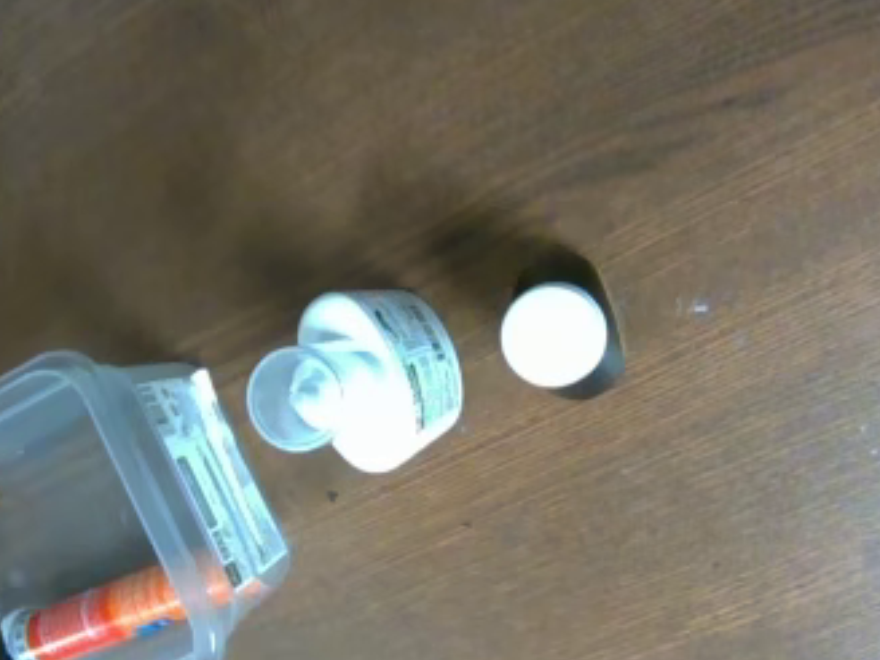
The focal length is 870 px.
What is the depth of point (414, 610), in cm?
38.8
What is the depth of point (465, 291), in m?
0.371
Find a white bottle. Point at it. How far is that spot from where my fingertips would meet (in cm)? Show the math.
Where the fingertips would meet: pixel (422, 657), depth ≈ 9.5 cm
White bottle: pixel (358, 393), depth ≈ 27.2 cm
Ahead = object depth − fingertip depth = 27.2 − 9.5 = 17.7 cm
Right of the fingertips ≈ -2.0 cm
Down from the fingertips ≈ -1.7 cm
Total distance = √(ahead² + right² + down²) = √(17.7² + (-2.0)² + (-1.7)²) = 17.9 cm
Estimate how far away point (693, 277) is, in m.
0.347
